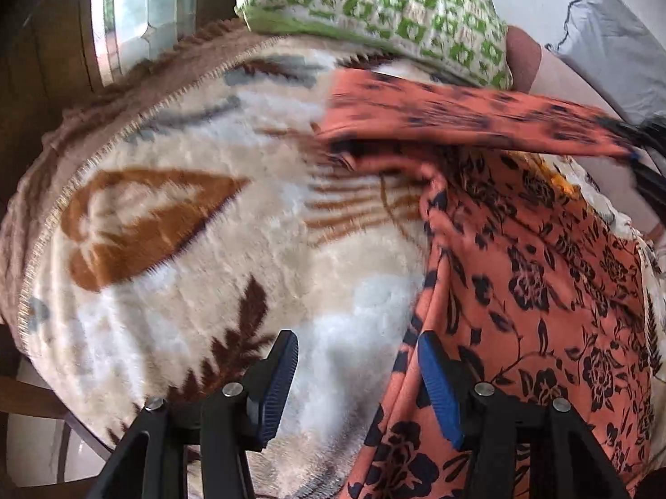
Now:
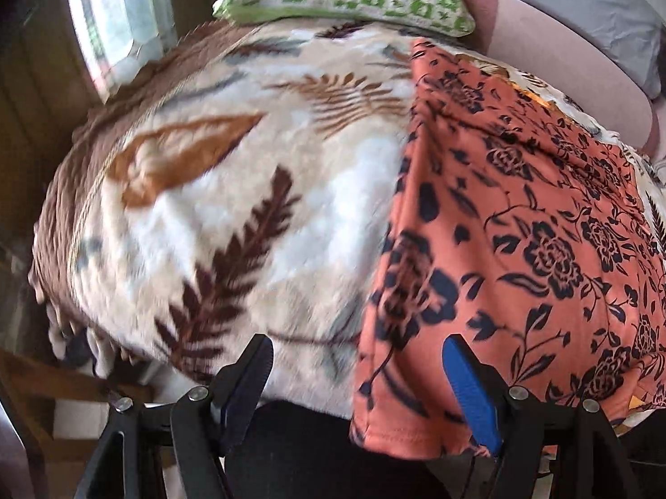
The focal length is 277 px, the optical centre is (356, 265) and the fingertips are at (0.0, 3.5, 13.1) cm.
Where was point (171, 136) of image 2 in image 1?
[130, 189]
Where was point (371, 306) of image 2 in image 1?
[347, 495]
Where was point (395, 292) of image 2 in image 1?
[377, 486]
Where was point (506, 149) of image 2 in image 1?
[530, 269]
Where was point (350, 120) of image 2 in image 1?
[357, 223]
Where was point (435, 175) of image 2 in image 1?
[449, 336]
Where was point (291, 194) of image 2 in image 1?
[262, 330]
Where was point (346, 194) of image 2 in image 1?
[333, 348]
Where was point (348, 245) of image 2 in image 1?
[326, 418]
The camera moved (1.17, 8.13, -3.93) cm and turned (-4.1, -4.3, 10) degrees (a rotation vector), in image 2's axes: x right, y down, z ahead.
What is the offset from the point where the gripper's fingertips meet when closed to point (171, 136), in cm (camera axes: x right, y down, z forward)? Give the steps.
In image 1: (130, 189)
Lens distortion: too large to triangulate
Depth ~ 19.4 cm
Right of the camera ~ -17.2 cm
Down from the camera ~ -12.1 cm
Offset = (right, down, depth) - fingertips = (-17.2, -12.1, 19.4) - (0.0, 3.5, 13.1) = (-17.2, -15.6, 6.3) cm
Between the fingers? no
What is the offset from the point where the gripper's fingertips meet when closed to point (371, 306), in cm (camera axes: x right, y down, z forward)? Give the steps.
In image 1: (347, 495)
Lens distortion: too large to triangulate
Depth ~ 15.0 cm
Right of the camera = (x - centre x) * depth / focal length = (371 - 356) * 15.0 / 277 = 0.8 cm
Down from the camera = (y - centre y) * depth / focal length = (306 - 265) * 15.0 / 277 = 2.2 cm
Offset = (right, down, depth) - fingertips = (0.8, 2.2, 15.0) - (0.0, 3.5, 13.1) = (0.8, -1.3, 1.9) cm
Between the fingers? no
